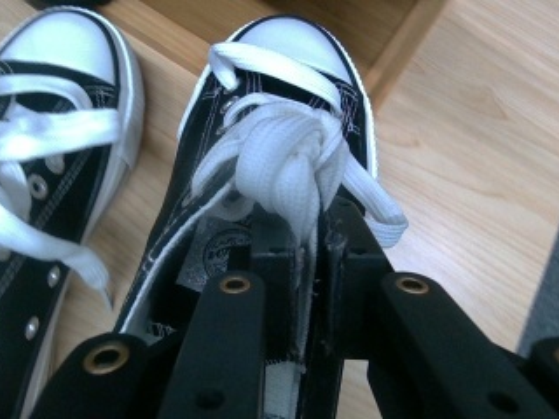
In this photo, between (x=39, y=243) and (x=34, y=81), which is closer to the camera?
(x=39, y=243)

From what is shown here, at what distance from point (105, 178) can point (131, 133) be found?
0.033 meters

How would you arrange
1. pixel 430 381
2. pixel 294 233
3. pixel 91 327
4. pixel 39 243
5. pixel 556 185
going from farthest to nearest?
pixel 556 185 > pixel 91 327 > pixel 39 243 > pixel 294 233 > pixel 430 381

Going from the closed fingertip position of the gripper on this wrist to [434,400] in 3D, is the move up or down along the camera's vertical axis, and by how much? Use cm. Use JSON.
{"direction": "down", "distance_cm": 1.7}

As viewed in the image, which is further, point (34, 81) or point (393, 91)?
point (393, 91)

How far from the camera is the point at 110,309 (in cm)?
19.6

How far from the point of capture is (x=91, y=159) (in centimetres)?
18.1

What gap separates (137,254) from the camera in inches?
8.20

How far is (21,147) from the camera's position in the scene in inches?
5.55

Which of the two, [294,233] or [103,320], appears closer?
[294,233]

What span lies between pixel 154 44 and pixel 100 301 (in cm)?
17.0

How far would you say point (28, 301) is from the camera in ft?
0.474

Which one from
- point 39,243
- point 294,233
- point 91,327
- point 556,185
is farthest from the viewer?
point 556,185

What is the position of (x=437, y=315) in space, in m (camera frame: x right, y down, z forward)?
(0.027, 0.018, 0.066)

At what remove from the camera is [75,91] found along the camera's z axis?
0.574 ft

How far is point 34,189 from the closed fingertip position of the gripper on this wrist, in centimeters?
11.3

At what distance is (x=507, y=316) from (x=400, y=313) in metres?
0.207

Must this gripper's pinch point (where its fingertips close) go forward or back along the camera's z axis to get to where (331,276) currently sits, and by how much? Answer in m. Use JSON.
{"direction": "back", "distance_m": 0.026}

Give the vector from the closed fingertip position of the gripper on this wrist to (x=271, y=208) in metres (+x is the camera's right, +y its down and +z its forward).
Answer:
(-0.006, -0.009, -0.019)

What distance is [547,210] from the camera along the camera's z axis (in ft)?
0.864

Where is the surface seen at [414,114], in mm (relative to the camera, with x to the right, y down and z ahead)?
(96, -68, 274)

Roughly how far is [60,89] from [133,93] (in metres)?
0.042

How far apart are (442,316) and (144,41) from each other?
26.0 cm

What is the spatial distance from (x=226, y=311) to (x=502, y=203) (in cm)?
25.0

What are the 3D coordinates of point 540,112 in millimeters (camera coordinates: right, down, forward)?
(197, -73, 294)

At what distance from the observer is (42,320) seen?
156mm

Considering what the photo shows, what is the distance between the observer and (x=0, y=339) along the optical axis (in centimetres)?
13.1
